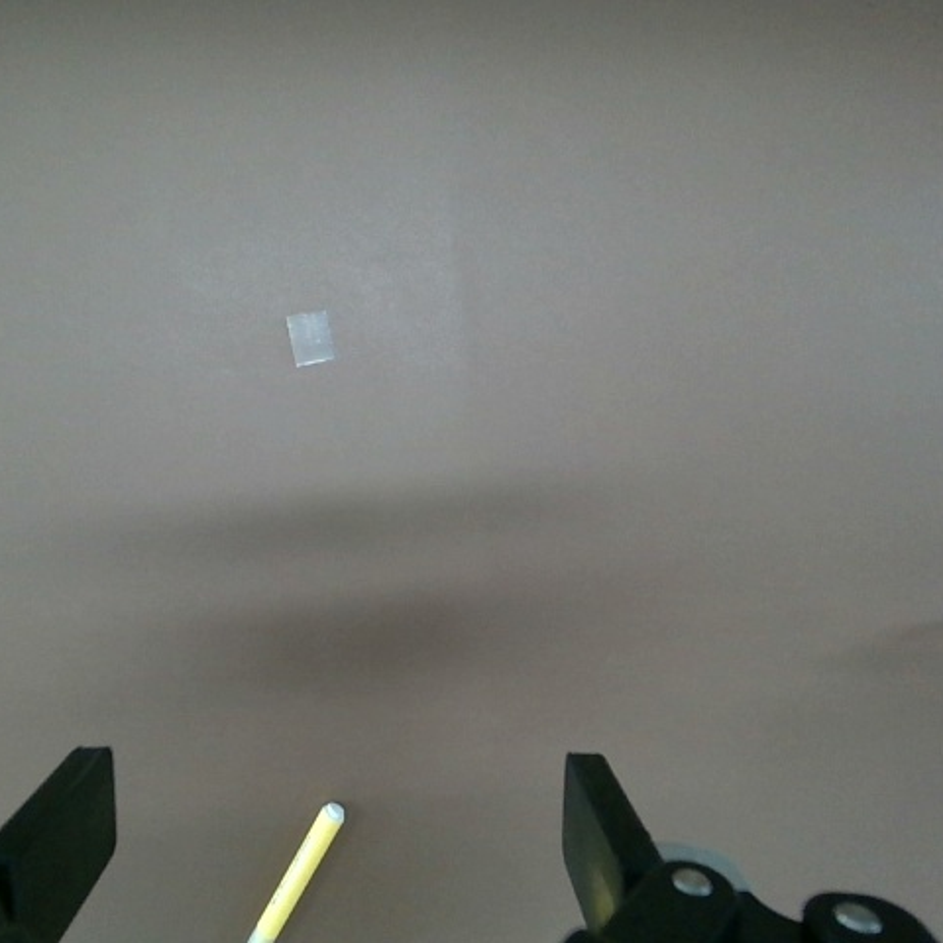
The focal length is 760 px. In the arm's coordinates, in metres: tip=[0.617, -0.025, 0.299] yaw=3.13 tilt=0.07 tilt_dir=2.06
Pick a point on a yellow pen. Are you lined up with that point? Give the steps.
Yellow pen: at (325, 830)
Where the gripper would land: (356, 508)
Error right in the picture ≈ -0.027 m
Error up in the picture ≈ -0.204 m
Picture right, in the arm's axes = (cos(yaw), sin(yaw)) = (cos(3.13), sin(3.13)) = (-1.000, 0.012)
Picture up, in the arm's axes = (-sin(yaw), cos(yaw)) = (-0.012, -1.000)
Move = error right × picture right + error up × picture up = -0.027 × (-1.000, 0.012) + (-0.204) × (-0.012, -1.000) = (0.029, 0.204) m
Goal = tip + move = (0.617, -0.025) + (0.029, 0.204) = (0.646, 0.179) m
Distance to move = √(0.029² + 0.204²) = 0.206 m
Lined up (within 0.02 m)? 0.206 ≥ 0.02, so no
